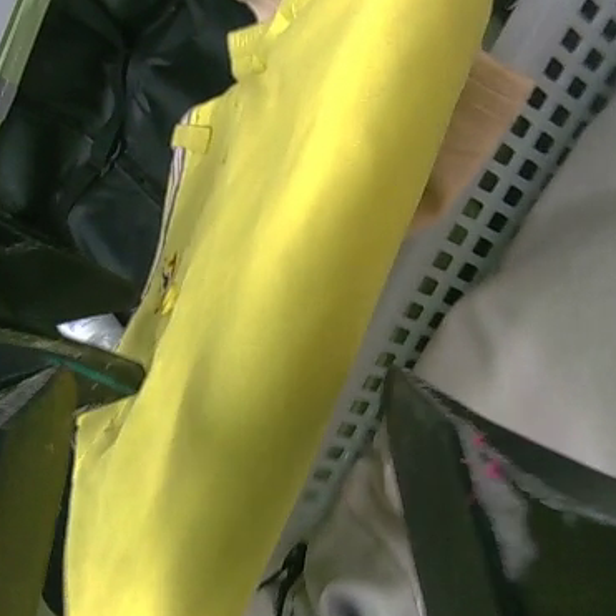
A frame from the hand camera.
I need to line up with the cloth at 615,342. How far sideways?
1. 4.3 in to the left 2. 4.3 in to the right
2

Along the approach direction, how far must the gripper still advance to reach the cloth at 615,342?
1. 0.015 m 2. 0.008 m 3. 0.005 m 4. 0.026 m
4

